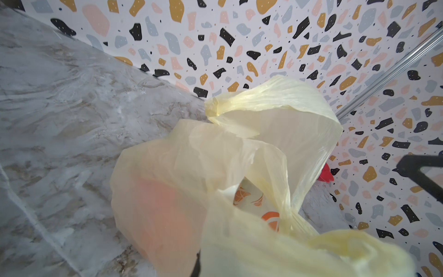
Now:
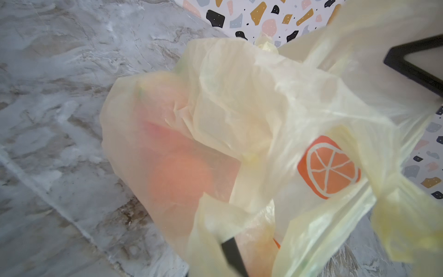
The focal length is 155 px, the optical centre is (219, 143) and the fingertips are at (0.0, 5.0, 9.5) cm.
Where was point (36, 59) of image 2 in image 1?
[65, 141]
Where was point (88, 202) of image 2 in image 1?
[91, 253]
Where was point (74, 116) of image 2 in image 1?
[87, 182]
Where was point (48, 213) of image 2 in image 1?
[60, 265]
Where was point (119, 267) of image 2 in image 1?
out of view
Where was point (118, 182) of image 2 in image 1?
[116, 234]
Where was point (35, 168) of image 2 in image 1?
[55, 227]
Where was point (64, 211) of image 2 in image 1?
[72, 262]
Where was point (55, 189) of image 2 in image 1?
[67, 244]
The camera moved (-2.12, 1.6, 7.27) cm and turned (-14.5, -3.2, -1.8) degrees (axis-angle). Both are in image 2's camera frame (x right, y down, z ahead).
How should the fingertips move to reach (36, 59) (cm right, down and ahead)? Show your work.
Same point in image 1: (65, 141)
Lens distortion: small
Corrected for the turn = (65, 141) rotated by (14.5, 3.2, 1.8) degrees = (77, 97)
Disparity in x = 77 - 36 = 41 px
Pixels from centre = 77 - 219 = -142 px
Depth = (focal length * move right - pixels from centre * move ahead) / disparity = (155 * (-2.12) - (-142) * 7.27) / 41 = (-328.6 - (-1032.34)) / 41 = 703.74 / 41 = 17.2 cm
Right of the camera: about -20.2 cm
Down from the camera: about -8.8 cm
From the fingertips = (right, down, depth) - fingertips = (-20.2, -8.8, 17.2) - (0.0, 5.0, 9.5) = (-20.2, -13.8, 7.7) cm
Would closing now pinch that exact spot? no
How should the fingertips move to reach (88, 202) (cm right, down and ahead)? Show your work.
Same point in image 1: (91, 253)
Lens distortion: small
Corrected for the turn = (91, 253) rotated by (14.5, 3.2, 1.8) degrees = (117, 196)
Disparity in x = 117 - 88 = 29 px
Pixels from centre = 117 - 219 = -102 px
Depth = (focal length * move right - pixels from centre * move ahead) / disparity = (155 * (-2.12) - (-102) * 7.27) / 29 = (-328.6 - (-741.54)) / 29 = 412.94 / 29 = 14.2 cm
Right of the camera: about -12.0 cm
Down from the camera: about 5.0 cm
From the fingertips = (right, down, depth) - fingertips = (-12.0, 5.0, 14.2) - (0.0, 5.0, 9.5) = (-12.0, 0.0, 4.7) cm
Would closing now pinch that exact spot? no
